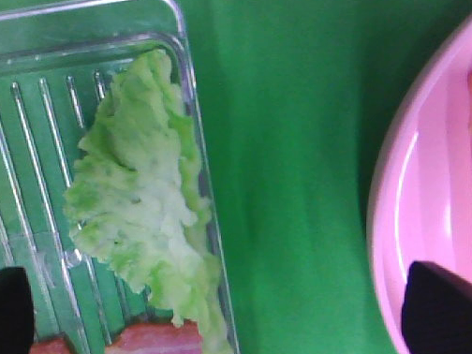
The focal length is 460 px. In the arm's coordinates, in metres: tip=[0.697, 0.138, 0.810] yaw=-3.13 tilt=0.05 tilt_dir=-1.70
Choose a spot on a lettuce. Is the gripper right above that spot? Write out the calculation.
Lettuce: at (139, 209)
Going straight down, the gripper lands at: (213, 194)
Gap right in the image ≈ -0.031 m
Gap up in the image ≈ -0.008 m
Image right, in the arm's axes = (cos(yaw), sin(yaw)) = (cos(-3.13), sin(-3.13)) = (-1.000, -0.012)
Image up, in the arm's axes = (-sin(yaw), cos(yaw)) = (0.012, -1.000)
Move = gap right · image right + gap up · image up = -0.031 · (-1.000, -0.012) + (-0.008) · (0.012, -1.000) = (0.031, 0.008) m
Target = tip + move = (0.697, 0.138) + (0.031, 0.008) = (0.728, 0.146) m
Distance to move = √(0.031² + 0.008²) = 0.032 m
Lined up (within 0.02 m)? 0.032 ≥ 0.02, so no
